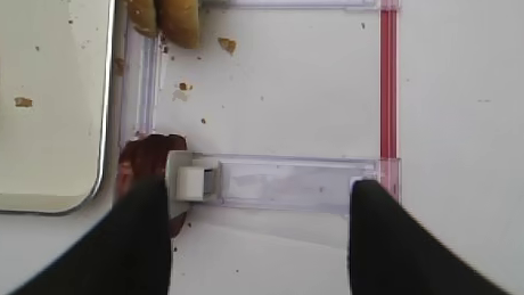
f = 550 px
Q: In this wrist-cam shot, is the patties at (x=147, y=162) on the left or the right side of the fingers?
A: Easy: left.
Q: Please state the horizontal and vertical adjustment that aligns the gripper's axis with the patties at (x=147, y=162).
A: Shift 6.5 cm to the left and 9.5 cm down.
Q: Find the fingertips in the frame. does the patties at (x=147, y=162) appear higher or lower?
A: In the frame, the patties at (x=147, y=162) appears higher than the fingertips.
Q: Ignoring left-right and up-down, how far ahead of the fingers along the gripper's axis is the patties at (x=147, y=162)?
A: Looks like 18.3 cm.
